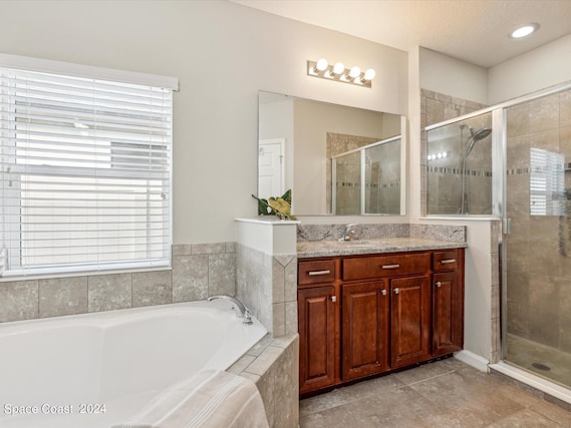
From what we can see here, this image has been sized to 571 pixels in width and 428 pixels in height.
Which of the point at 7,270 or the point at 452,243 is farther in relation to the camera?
the point at 452,243

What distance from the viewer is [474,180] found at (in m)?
2.49

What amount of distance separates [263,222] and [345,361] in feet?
3.20

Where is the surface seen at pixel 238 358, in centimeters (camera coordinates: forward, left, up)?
(128, 20, -61)

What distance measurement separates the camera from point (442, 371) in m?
2.08

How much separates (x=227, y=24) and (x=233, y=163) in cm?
96

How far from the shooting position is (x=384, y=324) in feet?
6.29

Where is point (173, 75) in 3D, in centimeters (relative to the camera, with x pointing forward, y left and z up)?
(194, 73, 89)

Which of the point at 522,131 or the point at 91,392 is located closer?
the point at 91,392

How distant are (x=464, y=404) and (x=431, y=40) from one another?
272 centimetres

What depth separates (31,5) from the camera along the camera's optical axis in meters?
1.64

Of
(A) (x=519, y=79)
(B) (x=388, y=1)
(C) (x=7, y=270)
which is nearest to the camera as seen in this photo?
(C) (x=7, y=270)

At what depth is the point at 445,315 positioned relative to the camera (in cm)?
216

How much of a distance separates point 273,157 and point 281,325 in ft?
3.82

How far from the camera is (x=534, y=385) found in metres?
1.83

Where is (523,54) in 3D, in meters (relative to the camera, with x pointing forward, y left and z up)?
(2.76, -2.17, 1.46)

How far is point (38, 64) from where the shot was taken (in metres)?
1.64

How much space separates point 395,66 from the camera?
2720 millimetres

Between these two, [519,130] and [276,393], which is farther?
[519,130]

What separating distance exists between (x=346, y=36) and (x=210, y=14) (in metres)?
1.13

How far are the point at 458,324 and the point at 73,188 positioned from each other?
107 inches

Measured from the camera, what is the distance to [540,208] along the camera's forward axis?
2209 millimetres

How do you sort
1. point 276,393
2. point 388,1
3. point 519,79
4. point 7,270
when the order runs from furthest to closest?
point 519,79, point 388,1, point 7,270, point 276,393
